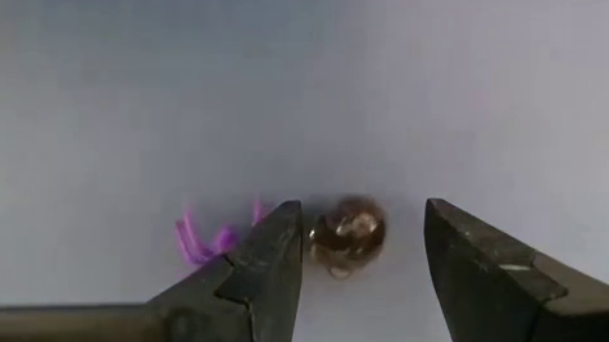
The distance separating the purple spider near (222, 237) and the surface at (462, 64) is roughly 8.1 cm.
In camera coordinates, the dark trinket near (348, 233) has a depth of 10.4 cm.
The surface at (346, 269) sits 10.7 cm from the camera.
